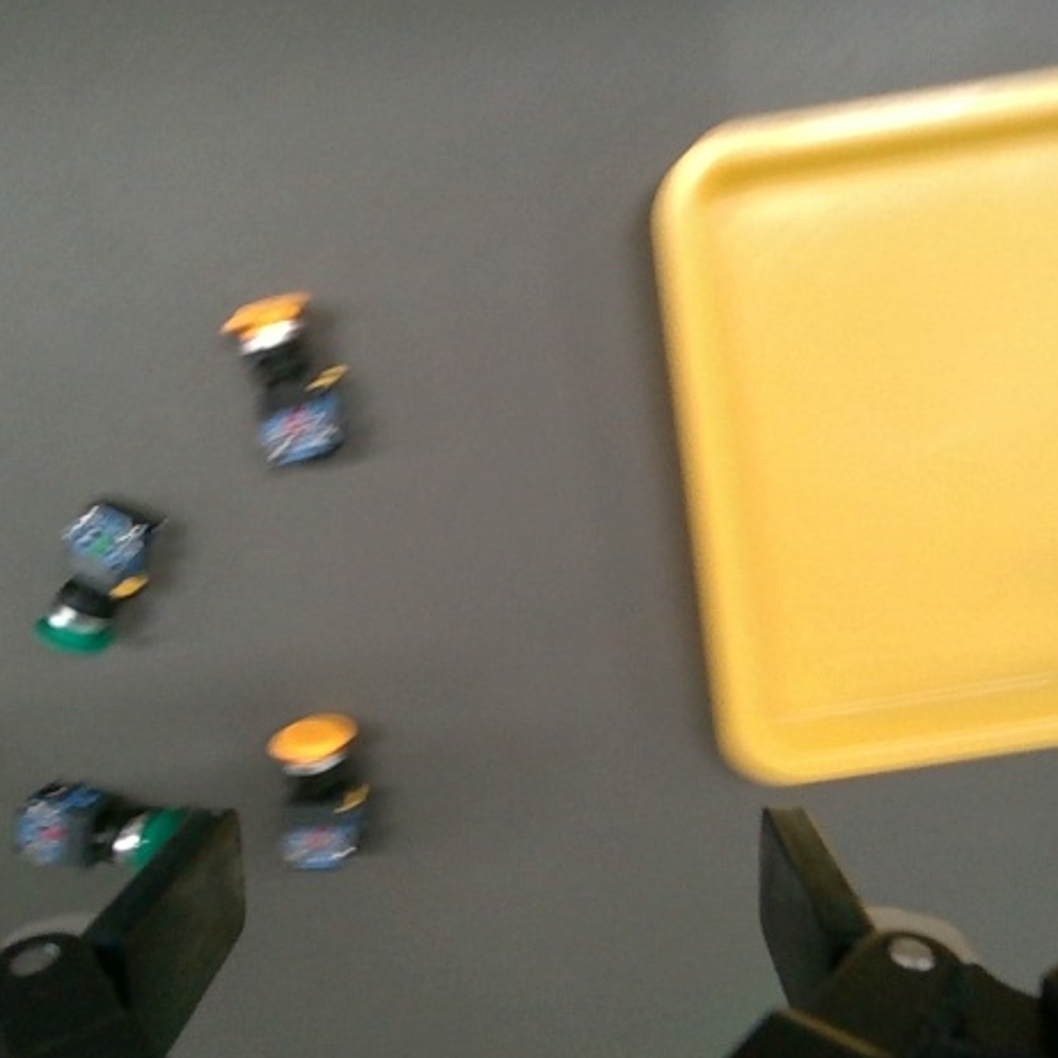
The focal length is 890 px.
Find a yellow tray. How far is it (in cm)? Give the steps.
Position in the image: (951, 301)
Edges: (932, 92), (1016, 749)
Span in pixels = √((1016 - 932)² + (749 - 92)²) = 662 px
True span ≈ 33.7 cm
Depth = focal length × true span / span in pixels = 890 × 33.7 / 662 = 45.3 cm
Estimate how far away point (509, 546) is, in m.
0.486
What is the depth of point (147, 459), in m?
0.481
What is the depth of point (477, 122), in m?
0.443
